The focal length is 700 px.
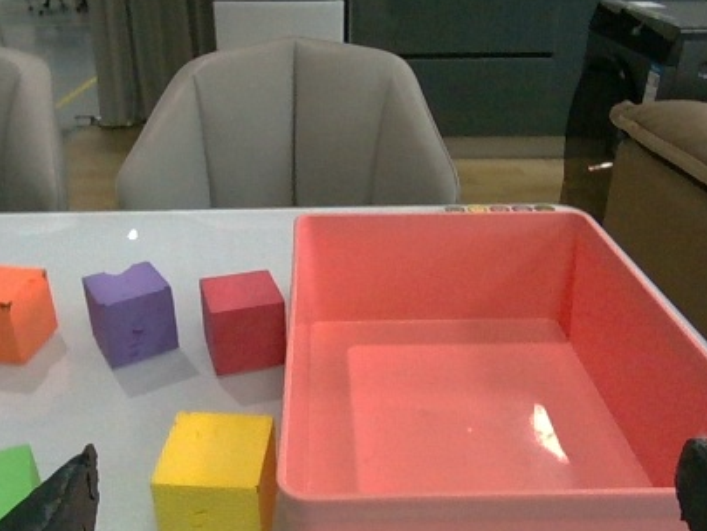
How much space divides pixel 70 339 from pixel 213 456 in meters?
0.286

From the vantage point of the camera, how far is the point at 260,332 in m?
0.549

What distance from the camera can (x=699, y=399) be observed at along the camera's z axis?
16.20 inches

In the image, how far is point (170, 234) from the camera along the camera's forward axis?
80.8 cm

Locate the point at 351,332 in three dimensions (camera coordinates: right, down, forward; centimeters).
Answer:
(-0.2, 6.0, 61.5)

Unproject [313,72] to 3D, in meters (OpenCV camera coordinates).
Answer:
(-0.062, -0.291, 1.070)

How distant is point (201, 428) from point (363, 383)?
181mm

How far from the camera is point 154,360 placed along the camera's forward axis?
1.894 ft

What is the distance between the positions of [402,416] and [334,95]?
0.660m

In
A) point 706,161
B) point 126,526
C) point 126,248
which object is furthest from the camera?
point 706,161

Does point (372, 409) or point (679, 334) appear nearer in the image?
point (679, 334)

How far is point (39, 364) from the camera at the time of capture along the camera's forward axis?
568 millimetres

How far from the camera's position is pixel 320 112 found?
1.067 m

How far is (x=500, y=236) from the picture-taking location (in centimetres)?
60.5

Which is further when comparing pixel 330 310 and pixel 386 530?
pixel 330 310

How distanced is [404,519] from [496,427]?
0.215 meters

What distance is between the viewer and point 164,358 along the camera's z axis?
0.580 metres

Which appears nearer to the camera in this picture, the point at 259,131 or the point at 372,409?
the point at 372,409

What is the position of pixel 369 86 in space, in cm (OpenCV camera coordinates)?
(2.1, -26.3, 104.6)

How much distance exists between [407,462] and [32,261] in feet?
1.617

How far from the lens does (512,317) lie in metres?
0.637

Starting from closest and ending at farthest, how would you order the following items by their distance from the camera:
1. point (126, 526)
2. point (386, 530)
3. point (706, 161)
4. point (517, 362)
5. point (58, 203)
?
point (386, 530), point (126, 526), point (517, 362), point (58, 203), point (706, 161)

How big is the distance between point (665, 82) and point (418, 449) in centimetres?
162.6
